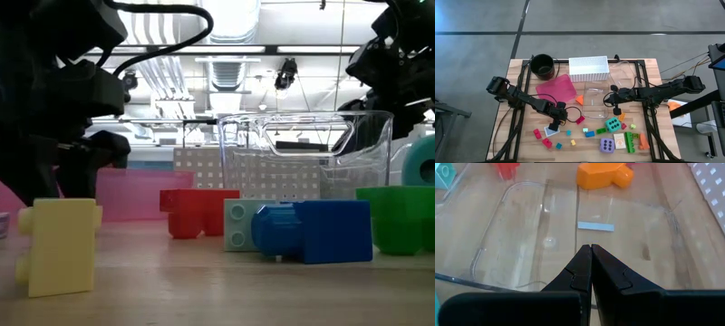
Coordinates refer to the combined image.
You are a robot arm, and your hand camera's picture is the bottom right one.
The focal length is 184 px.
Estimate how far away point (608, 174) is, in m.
0.24
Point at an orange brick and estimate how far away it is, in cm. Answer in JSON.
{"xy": [603, 169], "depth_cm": 23.8}
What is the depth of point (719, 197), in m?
0.25
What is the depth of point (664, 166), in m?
0.31
